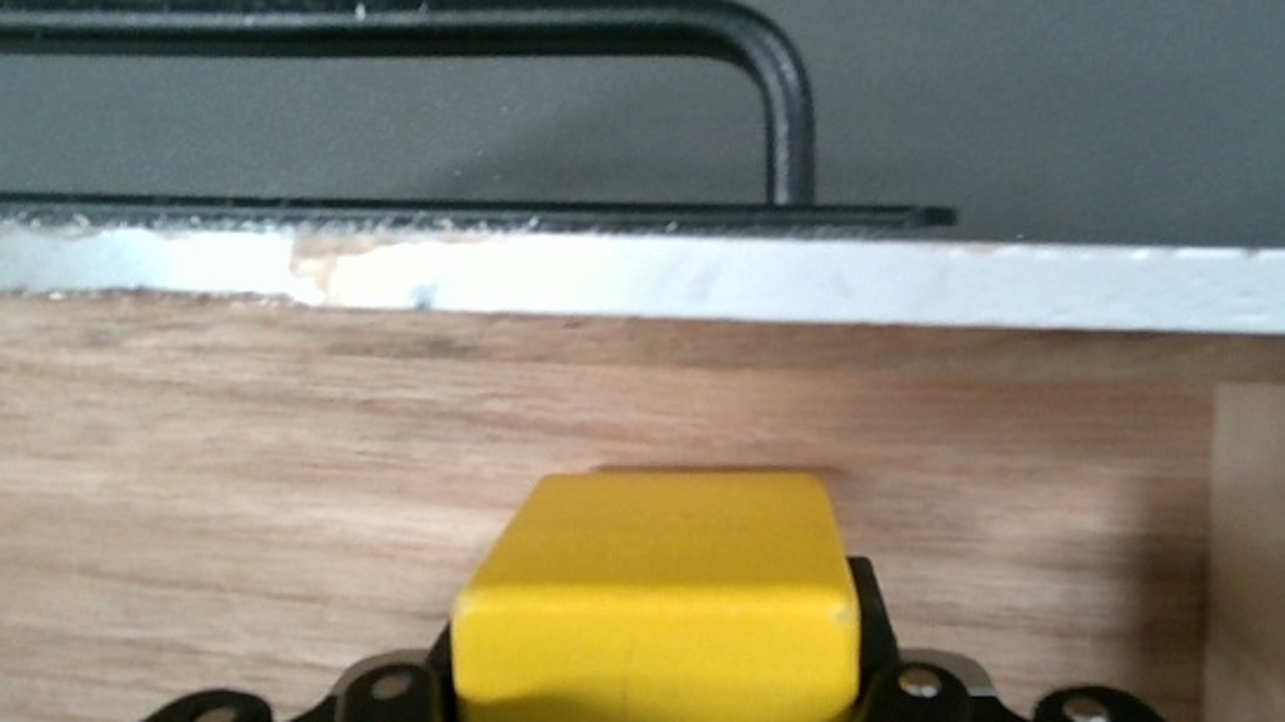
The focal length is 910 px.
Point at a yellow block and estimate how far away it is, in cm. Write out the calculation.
Location: (657, 622)
Edges: (457, 664), (855, 664)
Span in pixels = 855 - 457 = 398 px
Physical span ≈ 4.6 cm
Distance from the camera = focal length × physical span / span in pixels = 910 × 4.6 / 398 = 10.5 cm
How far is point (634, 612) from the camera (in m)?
0.103
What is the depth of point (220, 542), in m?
0.175
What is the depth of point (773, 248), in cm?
9.5
